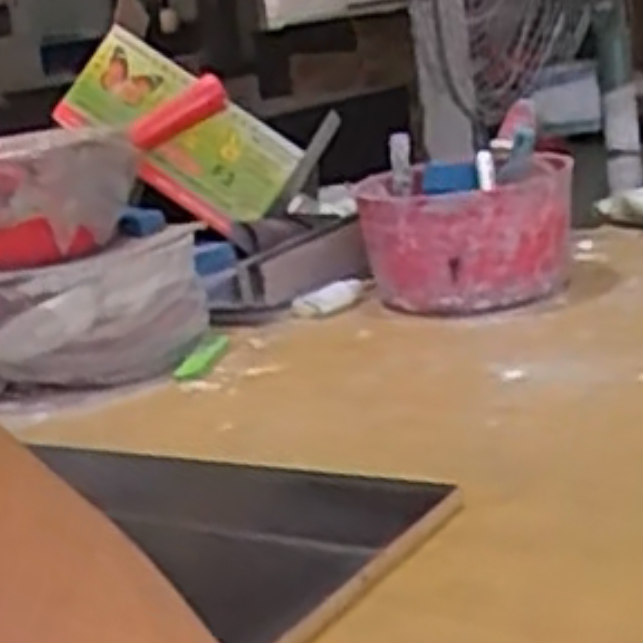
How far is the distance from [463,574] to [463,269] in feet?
1.738

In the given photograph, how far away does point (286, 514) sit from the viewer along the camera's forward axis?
2.407ft

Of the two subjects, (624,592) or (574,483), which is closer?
(624,592)

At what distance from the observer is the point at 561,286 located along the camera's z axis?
1.190 m

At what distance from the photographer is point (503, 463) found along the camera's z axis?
2.719 feet

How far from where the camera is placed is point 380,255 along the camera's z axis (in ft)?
3.943

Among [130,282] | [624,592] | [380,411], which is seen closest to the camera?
[624,592]

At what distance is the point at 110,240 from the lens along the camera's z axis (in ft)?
3.888

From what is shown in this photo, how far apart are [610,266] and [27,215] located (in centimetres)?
54.5

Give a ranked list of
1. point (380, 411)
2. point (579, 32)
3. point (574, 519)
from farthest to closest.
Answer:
point (579, 32) > point (380, 411) > point (574, 519)

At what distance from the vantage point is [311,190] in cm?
164.1

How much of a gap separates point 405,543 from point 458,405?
26.7 centimetres

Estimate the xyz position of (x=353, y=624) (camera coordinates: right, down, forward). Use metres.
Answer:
(0.015, 0.144, 0.636)

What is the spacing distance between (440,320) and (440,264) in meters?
0.050

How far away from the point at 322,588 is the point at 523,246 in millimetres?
580

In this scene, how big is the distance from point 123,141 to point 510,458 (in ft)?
1.650

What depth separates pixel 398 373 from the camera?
1046 millimetres

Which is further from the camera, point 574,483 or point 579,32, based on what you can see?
point 579,32

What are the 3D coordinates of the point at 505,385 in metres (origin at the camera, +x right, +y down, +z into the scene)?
(0.133, 0.046, 0.986)

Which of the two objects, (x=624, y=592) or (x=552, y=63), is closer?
(x=624, y=592)

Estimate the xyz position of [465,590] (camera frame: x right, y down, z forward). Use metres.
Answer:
(0.069, 0.131, 0.657)

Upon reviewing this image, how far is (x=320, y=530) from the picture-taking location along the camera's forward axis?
71.5 centimetres

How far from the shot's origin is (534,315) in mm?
1147
